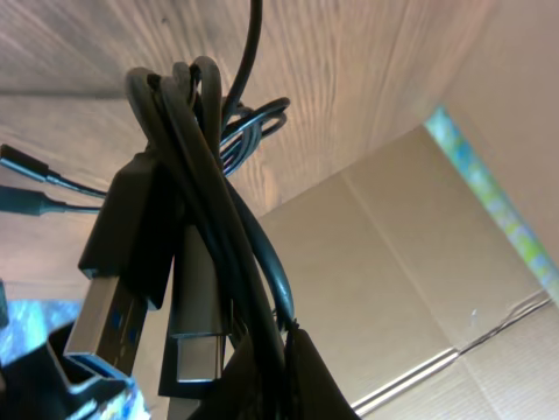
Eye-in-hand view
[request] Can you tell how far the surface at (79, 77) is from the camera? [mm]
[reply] 274 mm
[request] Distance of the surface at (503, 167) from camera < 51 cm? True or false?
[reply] False
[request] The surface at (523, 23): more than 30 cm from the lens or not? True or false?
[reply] True
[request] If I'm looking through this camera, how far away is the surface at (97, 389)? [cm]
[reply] 25.4 cm
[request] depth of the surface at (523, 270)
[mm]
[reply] 752 mm
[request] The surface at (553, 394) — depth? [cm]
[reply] 69.9 cm
